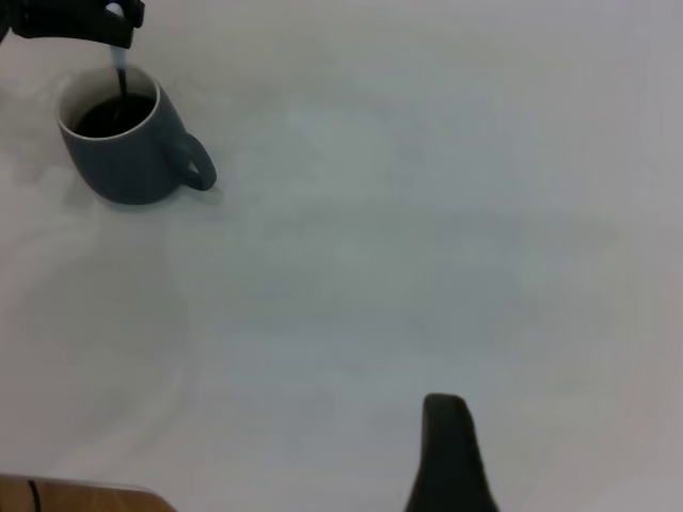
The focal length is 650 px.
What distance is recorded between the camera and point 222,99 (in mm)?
620

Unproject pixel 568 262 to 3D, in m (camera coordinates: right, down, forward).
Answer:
(0.189, 0.001, 0.532)

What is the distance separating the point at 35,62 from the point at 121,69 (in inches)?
6.82

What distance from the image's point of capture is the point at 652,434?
0.464 metres

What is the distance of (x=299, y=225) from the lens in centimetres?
55.2

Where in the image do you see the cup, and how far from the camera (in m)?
(129,144), 0.500 m

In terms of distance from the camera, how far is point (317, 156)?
588mm

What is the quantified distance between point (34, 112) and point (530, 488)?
0.535 metres

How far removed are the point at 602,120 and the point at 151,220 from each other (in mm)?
418

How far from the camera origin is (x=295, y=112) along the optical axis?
0.612 meters

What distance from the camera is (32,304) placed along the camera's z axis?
1.697 feet

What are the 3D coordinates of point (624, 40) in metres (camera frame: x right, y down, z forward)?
(0.289, -0.222, 0.656)

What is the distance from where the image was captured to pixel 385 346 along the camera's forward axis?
49.8 centimetres

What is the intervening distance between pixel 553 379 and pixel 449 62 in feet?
1.077

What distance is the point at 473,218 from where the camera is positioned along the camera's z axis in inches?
21.81

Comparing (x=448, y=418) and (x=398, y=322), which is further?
(x=398, y=322)

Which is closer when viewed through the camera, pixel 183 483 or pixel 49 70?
pixel 183 483

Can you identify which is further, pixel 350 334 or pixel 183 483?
pixel 350 334
